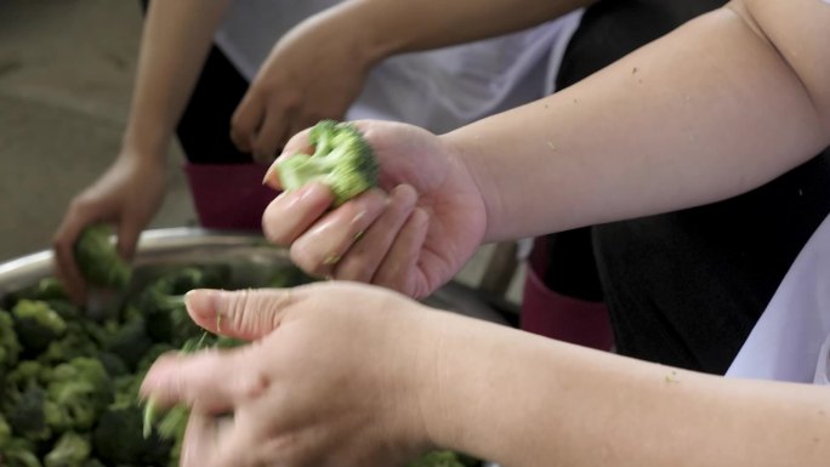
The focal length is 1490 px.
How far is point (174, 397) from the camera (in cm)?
70.2
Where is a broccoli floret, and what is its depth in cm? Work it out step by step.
Location: (333, 161)
Endpoints: (277, 166), (376, 158)
Apparent size = √((376 - 277)² + (166 - 158)²) = 99 px
Physical size ≈ 5.2 cm
Depth = focal length · physical size / apparent size = 1490 · 5.2 / 99 = 78.3 cm
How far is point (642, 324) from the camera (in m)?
0.997
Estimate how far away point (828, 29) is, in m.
0.831
